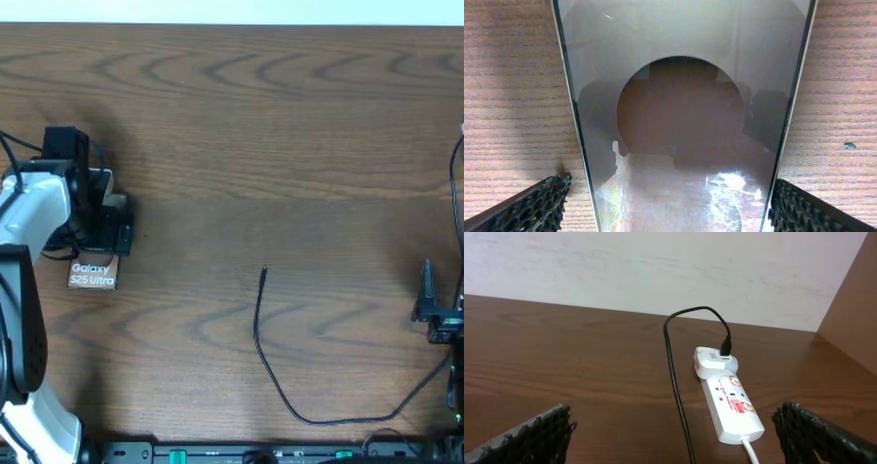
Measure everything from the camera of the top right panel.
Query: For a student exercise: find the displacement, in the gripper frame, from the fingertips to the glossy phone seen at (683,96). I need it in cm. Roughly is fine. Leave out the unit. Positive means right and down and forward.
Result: 1, -4, 0
